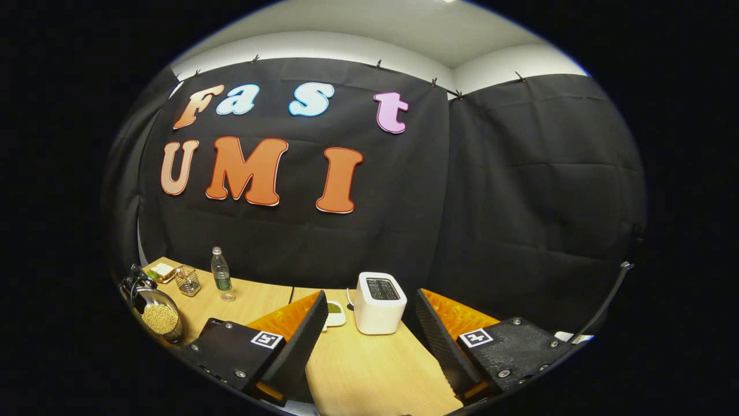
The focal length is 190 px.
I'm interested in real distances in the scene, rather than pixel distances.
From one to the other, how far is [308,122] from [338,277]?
78.5cm

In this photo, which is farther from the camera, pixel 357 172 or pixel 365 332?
pixel 357 172

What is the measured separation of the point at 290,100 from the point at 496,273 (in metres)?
1.246

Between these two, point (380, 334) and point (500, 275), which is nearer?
point (380, 334)

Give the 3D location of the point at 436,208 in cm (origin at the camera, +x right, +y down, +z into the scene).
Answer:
(33.9, -2.5, 91.3)

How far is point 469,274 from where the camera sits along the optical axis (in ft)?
2.442

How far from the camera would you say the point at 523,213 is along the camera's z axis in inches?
22.37

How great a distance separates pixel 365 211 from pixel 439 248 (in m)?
0.465

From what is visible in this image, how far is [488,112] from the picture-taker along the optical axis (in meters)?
0.704

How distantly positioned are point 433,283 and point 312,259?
0.654 metres

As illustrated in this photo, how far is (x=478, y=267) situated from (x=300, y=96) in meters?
1.199

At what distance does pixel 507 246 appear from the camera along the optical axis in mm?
613

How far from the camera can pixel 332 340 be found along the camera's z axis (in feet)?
1.273

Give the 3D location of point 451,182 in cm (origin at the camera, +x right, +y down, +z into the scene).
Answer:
(43.2, -18.0, 91.2)

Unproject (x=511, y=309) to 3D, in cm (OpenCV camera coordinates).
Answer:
(59.7, 47.0, 50.6)

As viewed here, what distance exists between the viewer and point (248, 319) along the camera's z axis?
39.0 centimetres

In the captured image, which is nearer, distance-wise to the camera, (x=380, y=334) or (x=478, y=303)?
(x=380, y=334)

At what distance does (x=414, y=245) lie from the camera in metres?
0.895

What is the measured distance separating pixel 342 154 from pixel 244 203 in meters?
0.464

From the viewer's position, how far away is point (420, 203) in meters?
0.874

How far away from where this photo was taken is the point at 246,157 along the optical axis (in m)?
0.599
